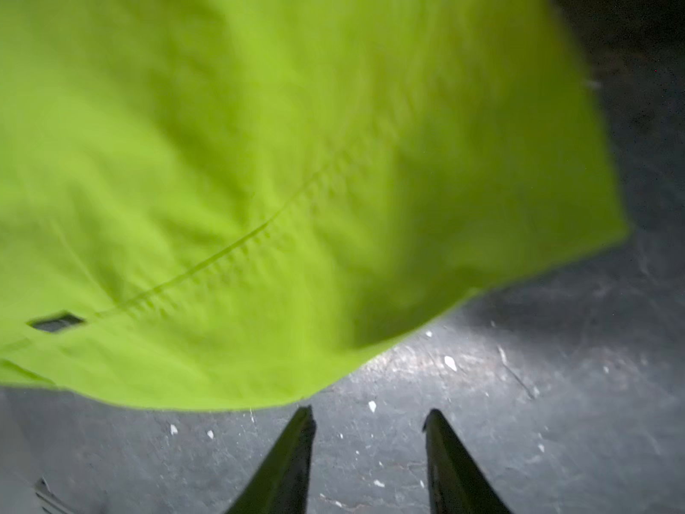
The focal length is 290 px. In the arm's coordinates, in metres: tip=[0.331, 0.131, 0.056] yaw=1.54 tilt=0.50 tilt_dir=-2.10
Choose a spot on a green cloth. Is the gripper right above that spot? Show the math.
Green cloth: at (262, 177)
Spot straight below the gripper: (409, 352)
Gap right in the picture ≈ -0.043 m
Gap up in the picture ≈ 0.073 m
Picture right, in the arm's axes = (cos(yaw), sin(yaw)) = (cos(1.54), sin(1.54)) = (0.031, 1.000)
Picture up, in the arm's axes = (-sin(yaw), cos(yaw)) = (-1.000, 0.031)
Move = gap right × picture right + gap up × picture up = -0.043 × (0.031, 1.000) + 0.073 × (-1.000, 0.031) = (-0.074, -0.041) m
New position = tip + move = (0.331, 0.131) + (-0.074, -0.041) = (0.257, 0.090) m
Distance to move = √((-0.074)² + (-0.041)²) = 0.085 m
Lined up (within 0.02 m)? 0.085 ≥ 0.02, so no
